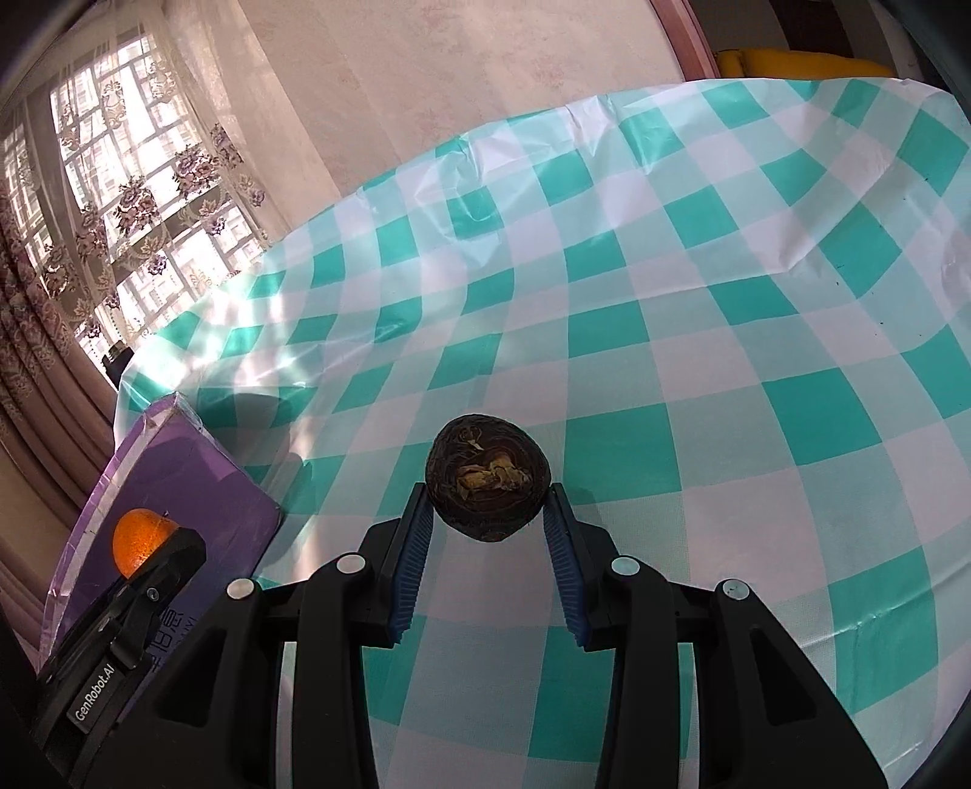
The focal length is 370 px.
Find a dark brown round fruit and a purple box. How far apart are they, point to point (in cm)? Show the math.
Dark brown round fruit: pixel (489, 486), depth: about 10.9 cm
Purple box: pixel (182, 480), depth: about 17.8 cm
Difference across the image: about 19.9 cm
Depth difference = 17.8 - 10.9 = 6.9 cm
Total distance = sqrt(difference across the image^2 + depth difference^2) = sqrt(19.9^2 + 6.9^2) = 21.1 cm
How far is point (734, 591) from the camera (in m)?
0.063
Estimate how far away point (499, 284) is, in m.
0.377
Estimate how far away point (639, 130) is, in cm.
28.9
